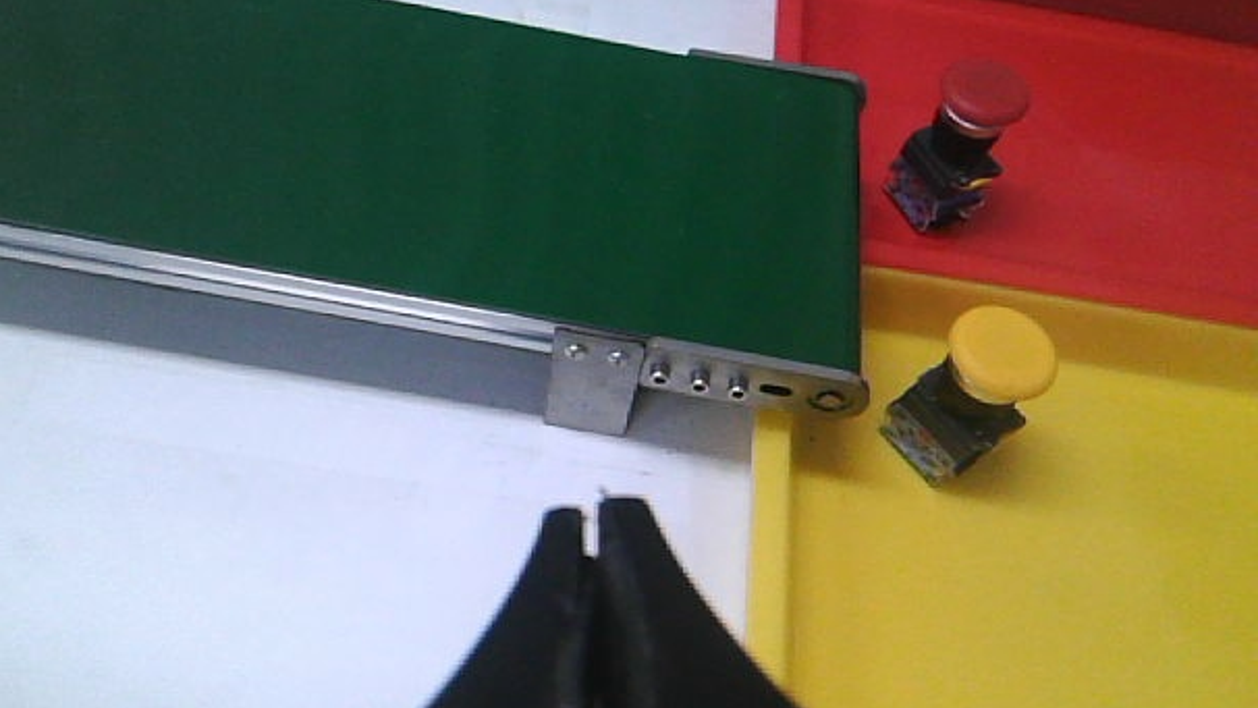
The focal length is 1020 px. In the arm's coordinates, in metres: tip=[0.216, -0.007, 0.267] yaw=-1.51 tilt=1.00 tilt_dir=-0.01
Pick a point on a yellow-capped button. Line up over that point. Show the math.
Yellow-capped button: pixel (1001, 354)
Going straight down, the gripper lands: below the picture
Offset right in the picture ≈ 0.158 m
Offset up in the picture ≈ 0.157 m
Picture right, in the arm's axes = (cos(yaw), sin(yaw)) = (cos(-1.51), sin(-1.51)) = (0.061, -0.998)
Picture up, in the arm's axes = (-sin(yaw), cos(yaw)) = (0.998, 0.061)
Move = offset right × picture right + offset up × picture up = 0.158 × (0.061, -0.998) + 0.157 × (0.998, 0.061) = (0.166, -0.148) m
New position = tip + move = (0.216, -0.007) + (0.166, -0.148) = (0.382, -0.155) m
Length of the move = √(0.166² + (-0.148)²) = 0.222 m
Lined up before the move (within 0.02 m)? 0.222 ≥ 0.02, so no
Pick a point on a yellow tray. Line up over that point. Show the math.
Yellow tray: pixel (1024, 634)
Going straight down, the gripper lands: below the picture
Offset right in the picture ≈ 0.180 m
Offset up in the picture ≈ 0.084 m
Picture right, in the arm's axes = (cos(yaw), sin(yaw)) = (cos(-1.51), sin(-1.51)) = (0.061, -0.998)
Picture up, in the arm's axes = (-sin(yaw), cos(yaw)) = (0.998, 0.061)
Move = offset right × picture right + offset up × picture up = 0.180 × (0.061, -0.998) + 0.084 × (0.998, 0.061) = (0.095, -0.175) m
New position = tip + move = (0.216, -0.007) + (0.095, -0.175) = (0.311, -0.182) m
Length of the move = √(0.095² + (-0.175)²) = 0.199 m
Lined up before the move (within 0.02 m)? 0.199 ≥ 0.02, so no
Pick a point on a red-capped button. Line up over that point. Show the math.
Red-capped button: pixel (989, 98)
Going straight down, the gripper lands: below the picture
Offset right in the picture ≈ 0.182 m
Offset up in the picture ≈ 0.282 m
Picture right, in the arm's axes = (cos(yaw), sin(yaw)) = (cos(-1.51), sin(-1.51)) = (0.061, -0.998)
Picture up, in the arm's axes = (-sin(yaw), cos(yaw)) = (0.998, 0.061)
Move = offset right × picture right + offset up × picture up = 0.182 × (0.061, -0.998) + 0.282 × (0.998, 0.061) = (0.293, -0.164) m
New position = tip + move = (0.216, -0.007) + (0.293, -0.164) = (0.509, -0.171) m
Length of the move = √(0.293² + (-0.164)²) = 0.336 m
Lined up before the move (within 0.02 m)? 0.336 ≥ 0.02, so no
